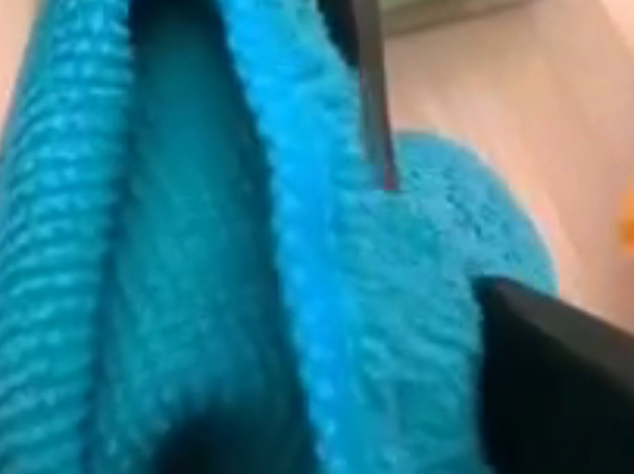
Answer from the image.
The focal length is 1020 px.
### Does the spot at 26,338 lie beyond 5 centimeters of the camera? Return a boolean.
true

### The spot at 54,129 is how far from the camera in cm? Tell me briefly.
Around 8.7 centimeters.

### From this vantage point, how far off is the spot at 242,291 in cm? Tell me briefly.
9.1 centimeters or so.

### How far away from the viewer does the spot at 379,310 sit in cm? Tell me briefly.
About 9.3 centimeters.

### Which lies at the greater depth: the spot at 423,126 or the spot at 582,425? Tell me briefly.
The spot at 423,126.

